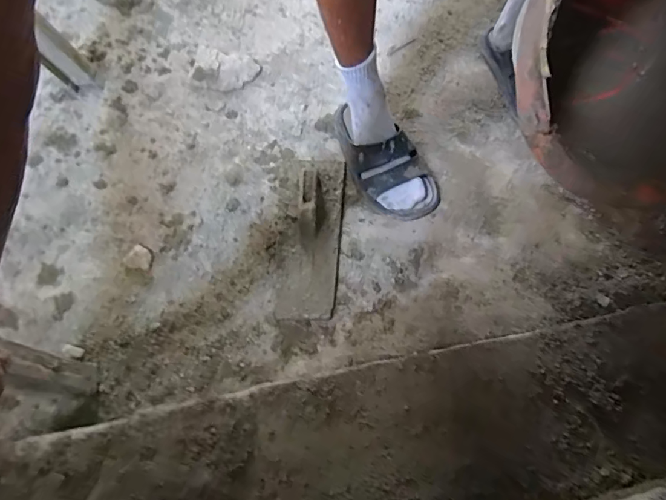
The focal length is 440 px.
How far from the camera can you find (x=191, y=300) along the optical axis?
0.683 meters

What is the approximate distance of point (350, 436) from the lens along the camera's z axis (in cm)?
49.9

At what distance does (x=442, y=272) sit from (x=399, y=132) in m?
0.234

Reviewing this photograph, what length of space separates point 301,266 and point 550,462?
1.357 feet

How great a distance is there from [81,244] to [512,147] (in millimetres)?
741

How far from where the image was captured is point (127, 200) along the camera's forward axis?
29.98 inches

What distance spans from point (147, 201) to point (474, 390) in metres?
0.591

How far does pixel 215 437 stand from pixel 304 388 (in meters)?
0.109

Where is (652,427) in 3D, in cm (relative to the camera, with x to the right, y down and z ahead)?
(36.1, 20.0, 48.3)

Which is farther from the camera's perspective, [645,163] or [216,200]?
[216,200]

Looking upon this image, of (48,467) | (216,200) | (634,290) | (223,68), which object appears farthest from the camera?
(223,68)

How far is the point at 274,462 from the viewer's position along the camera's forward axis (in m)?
0.489

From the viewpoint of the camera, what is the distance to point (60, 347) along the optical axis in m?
0.660

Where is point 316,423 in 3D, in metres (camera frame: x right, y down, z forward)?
(-0.018, 0.197, 0.505)

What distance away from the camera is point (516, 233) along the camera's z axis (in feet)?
2.342

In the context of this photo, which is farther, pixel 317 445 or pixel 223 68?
pixel 223 68

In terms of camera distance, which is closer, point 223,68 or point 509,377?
point 509,377

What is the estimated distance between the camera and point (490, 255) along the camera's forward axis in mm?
698

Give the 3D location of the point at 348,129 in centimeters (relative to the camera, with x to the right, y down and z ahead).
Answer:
(2.9, -21.6, 79.3)

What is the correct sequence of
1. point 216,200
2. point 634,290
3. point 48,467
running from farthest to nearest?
point 216,200 > point 634,290 > point 48,467

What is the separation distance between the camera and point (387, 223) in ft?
2.432

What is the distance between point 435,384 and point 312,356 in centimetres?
19.0

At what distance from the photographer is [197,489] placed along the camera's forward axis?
0.478 meters
